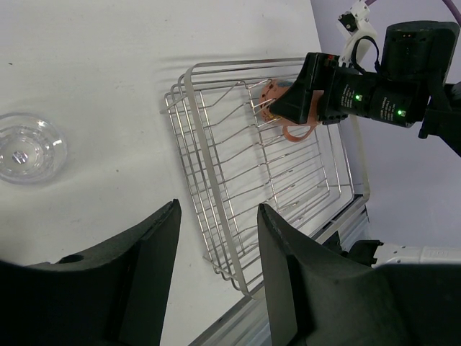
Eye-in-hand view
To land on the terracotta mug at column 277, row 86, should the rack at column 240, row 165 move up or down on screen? up
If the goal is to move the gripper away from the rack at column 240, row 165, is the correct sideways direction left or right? left
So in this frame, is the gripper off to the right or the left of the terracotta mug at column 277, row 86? left
